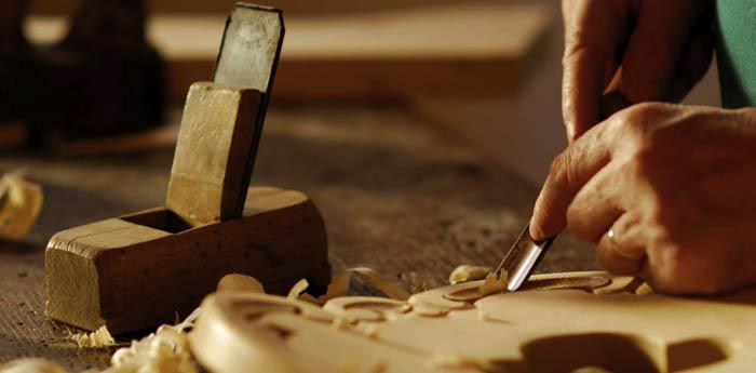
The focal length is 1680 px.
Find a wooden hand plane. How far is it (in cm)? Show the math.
Pixel: (198, 208)
Opposite edges: (110, 331), (282, 23)
Apparent span = √((282 - 110)² + (331 - 23)²) = 353 px
Actual span ≈ 21.2 cm
Depth = focal length · actual span / apparent span = 1680 · 21.2 / 353 = 100.9 cm
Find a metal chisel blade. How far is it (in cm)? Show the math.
Pixel: (523, 258)
Opposite edges: (507, 289), (552, 237)
Apparent span = √((552 - 507)² + (289 - 237)²) = 69 px
Actual span ≈ 4.1 cm
Depth = focal length · actual span / apparent span = 1680 · 4.1 / 69 = 99.8 cm
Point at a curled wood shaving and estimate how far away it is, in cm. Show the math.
Pixel: (94, 338)
Opposite edges: (71, 340), (113, 338)
Apparent span = √((113 - 71)² + (340 - 338)²) = 42 px
Actual span ≈ 2.4 cm
Depth = focal length · actual span / apparent span = 1680 · 2.4 / 42 = 96.0 cm
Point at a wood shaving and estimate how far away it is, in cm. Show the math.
Pixel: (332, 291)
Opposite edges: (289, 296), (349, 279)
Apparent span = √((349 - 289)² + (296 - 279)²) = 62 px
Actual span ≈ 3.8 cm
Depth = focal length · actual span / apparent span = 1680 · 3.8 / 62 = 103.0 cm
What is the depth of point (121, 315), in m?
0.973
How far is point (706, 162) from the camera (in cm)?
92.2
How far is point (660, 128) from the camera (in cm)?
92.6
